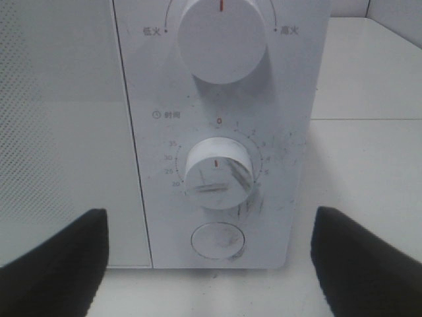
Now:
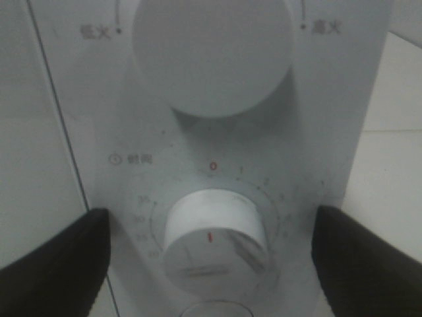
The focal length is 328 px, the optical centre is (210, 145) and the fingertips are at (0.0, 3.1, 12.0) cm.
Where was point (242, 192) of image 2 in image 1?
[238, 140]
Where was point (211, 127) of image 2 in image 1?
[219, 94]
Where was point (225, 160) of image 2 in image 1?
[227, 116]
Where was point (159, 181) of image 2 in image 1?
[184, 131]
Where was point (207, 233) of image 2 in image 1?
[214, 160]
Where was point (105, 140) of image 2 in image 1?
[151, 101]
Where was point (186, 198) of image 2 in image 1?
[200, 143]
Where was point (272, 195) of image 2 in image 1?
[257, 143]
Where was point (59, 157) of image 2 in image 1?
[121, 112]
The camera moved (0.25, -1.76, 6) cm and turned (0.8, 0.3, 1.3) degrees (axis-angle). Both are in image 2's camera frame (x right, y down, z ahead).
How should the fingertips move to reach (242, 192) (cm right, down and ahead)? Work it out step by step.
Same point in image 1: (238, 140)
Lens distortion: small
Corrected for the turn = (238, 140) rotated by (-0.8, -0.3, -1.3) degrees = (236, 144)
Disparity in y = 144 - 192 = -48 px
Pixels from centre = 144 - 145 = -1 px
Depth = (focal length * move down - pixels from centre * move ahead) / disparity = (328 * (-1.76) - (-1) * 6) / (-48) = (-577.28 - (-6)) / (-48) = -571.28 / (-48) = 11.9 cm
Right of the camera = (x - centre x) * depth / focal length = (242 - 210) * 11.9 / 328 = 1.2 cm
Down from the camera = (y - centre y) * depth / focal length = (192 - 145) * 11.9 / 328 = 1.7 cm
From the fingertips = (right, down, depth) - fingertips = (1.2, 1.7, 11.9) - (0.0, 3.1, 12.0) = (1.2, -1.4, -0.1) cm
Between the fingers? maybe
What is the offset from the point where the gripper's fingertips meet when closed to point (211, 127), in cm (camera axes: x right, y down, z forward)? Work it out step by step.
Same point in image 1: (219, 94)
Lens distortion: small
Corrected for the turn = (219, 94) rotated by (-0.8, -0.3, -1.3) degrees = (216, 99)
Disparity in y = 99 - 127 = -28 px
Pixels from centre = 99 - 145 = -46 px
Depth = (focal length * move down - pixels from centre * move ahead) / disparity = (328 * (-1.76) - (-46) * 6) / (-28) = (-577.28 - (-276)) / (-28) = -301.28 / (-28) = 10.8 cm
Right of the camera = (x - centre x) * depth / focal length = (211 - 210) * 10.8 / 328 = 0.0 cm
Down from the camera = (y - centre y) * depth / focal length = (127 - 145) * 10.8 / 328 = -0.6 cm
From the fingertips = (right, down, depth) - fingertips = (0.0, -0.6, 10.8) - (0.0, 3.1, 12.0) = (0.0, -3.7, -1.2) cm
Between the fingers? no
